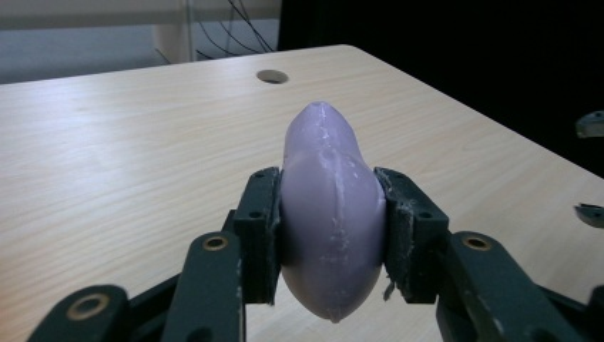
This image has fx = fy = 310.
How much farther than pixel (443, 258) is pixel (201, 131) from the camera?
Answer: 0.275 metres.
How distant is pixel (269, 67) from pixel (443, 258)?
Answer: 0.490 metres.
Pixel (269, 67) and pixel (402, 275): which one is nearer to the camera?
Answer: Pixel (402, 275).
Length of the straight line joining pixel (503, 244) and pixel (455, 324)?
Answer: 0.276 metres.
